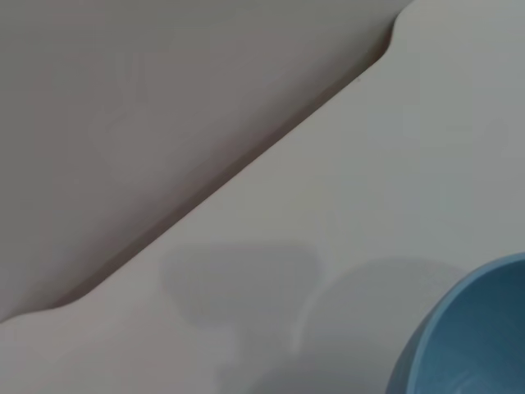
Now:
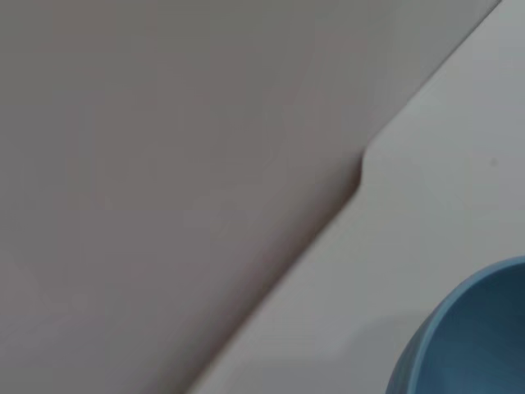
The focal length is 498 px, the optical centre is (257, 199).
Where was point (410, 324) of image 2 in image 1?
[408, 180]
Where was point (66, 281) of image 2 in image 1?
[89, 43]
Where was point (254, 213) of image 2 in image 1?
[281, 37]
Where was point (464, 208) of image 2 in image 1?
[485, 83]
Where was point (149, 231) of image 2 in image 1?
[180, 17]
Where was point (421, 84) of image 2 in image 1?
out of view
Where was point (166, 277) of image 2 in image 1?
[184, 79]
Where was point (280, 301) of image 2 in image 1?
[283, 140]
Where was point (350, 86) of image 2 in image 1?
out of view
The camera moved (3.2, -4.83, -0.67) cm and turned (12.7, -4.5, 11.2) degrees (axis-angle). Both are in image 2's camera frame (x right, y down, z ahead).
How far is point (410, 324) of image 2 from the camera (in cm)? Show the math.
Same point in image 1: (408, 180)
Lens distortion: small
Without the rotation = (408, 180) rotated by (-12.7, 4.5, -11.2) degrees = (458, 257)
Shift in y = 257 − 324 = -67 px
Pixels from centre = 257 − 199 = 58 px
Depth = (focal length × move down − pixels from centre × move ahead) ÷ shift = (498 × (-4.83) − 58 × (-0.67)) ÷ (-67) = (-2405.34 − (-38.86)) ÷ (-67) = -2366.48 ÷ (-67) = 35.3 cm
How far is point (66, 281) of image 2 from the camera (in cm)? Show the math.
Same point in image 1: (89, 43)
Lens distortion: small
Without the rotation = (89, 43) rotated by (-12.7, 4.5, -11.2) degrees = (122, 189)
Shift in y = 189 − 281 = -92 px
Pixels from centre = 189 − 199 = -10 px
Depth = (focal length × move down − pixels from centre × move ahead) ÷ shift = (498 × (-4.83) − (-10) × (-0.67)) ÷ (-92) = (-2405.34 − 6.7) ÷ (-92) = -2412.04 ÷ (-92) = 26.2 cm
